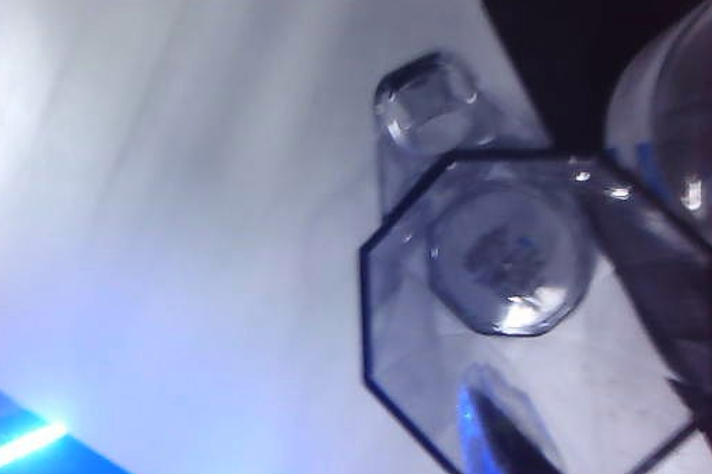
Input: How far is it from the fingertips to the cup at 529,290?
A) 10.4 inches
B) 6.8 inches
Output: B
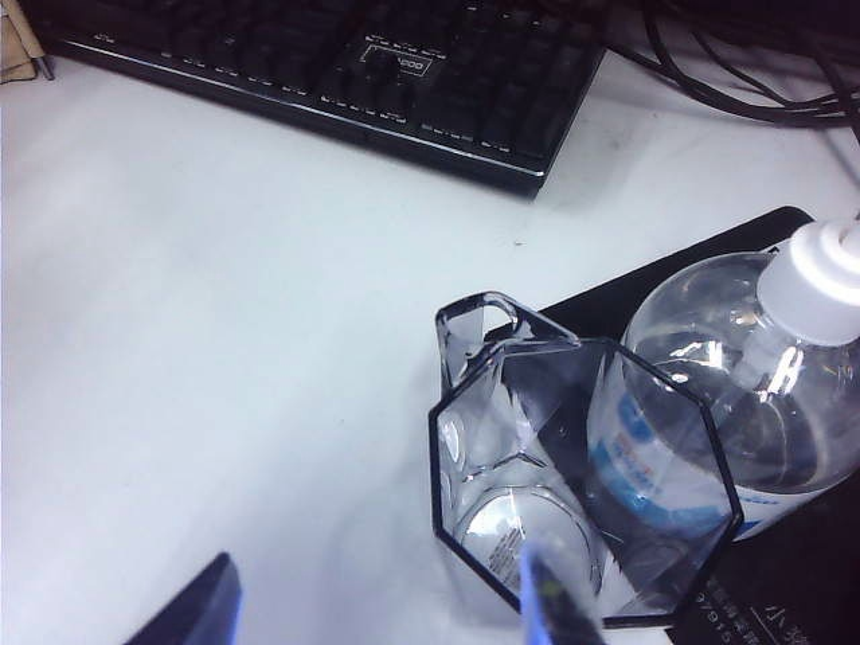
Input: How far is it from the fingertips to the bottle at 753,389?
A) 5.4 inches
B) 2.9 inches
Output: A
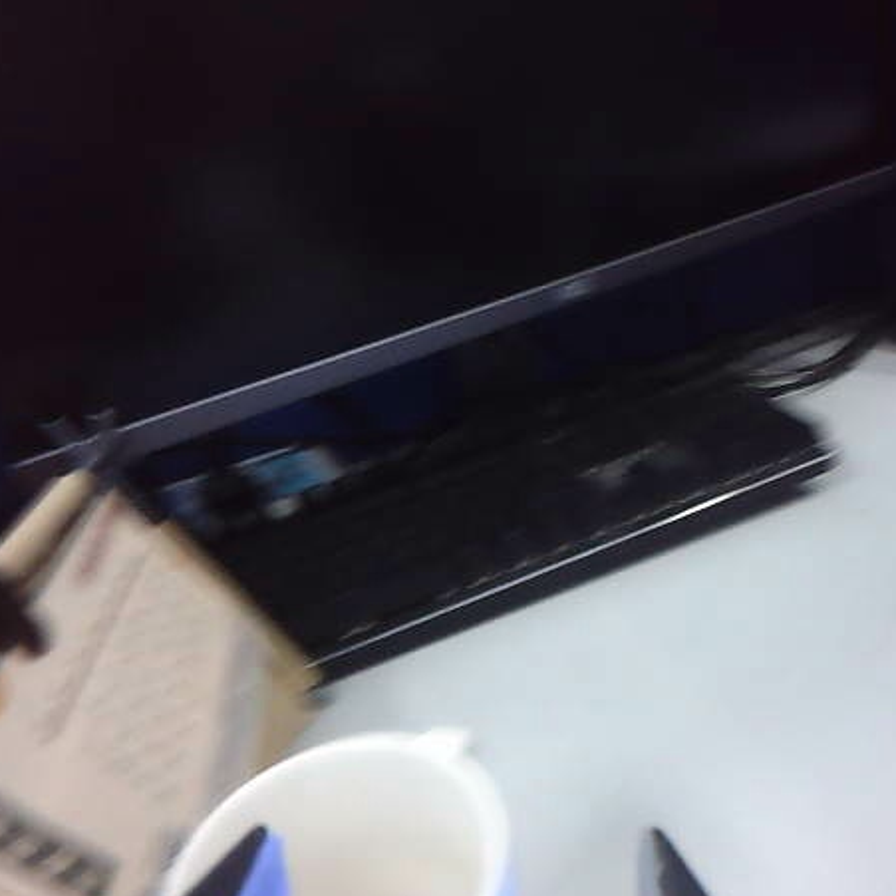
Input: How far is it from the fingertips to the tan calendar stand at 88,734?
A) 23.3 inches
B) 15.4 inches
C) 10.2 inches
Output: C
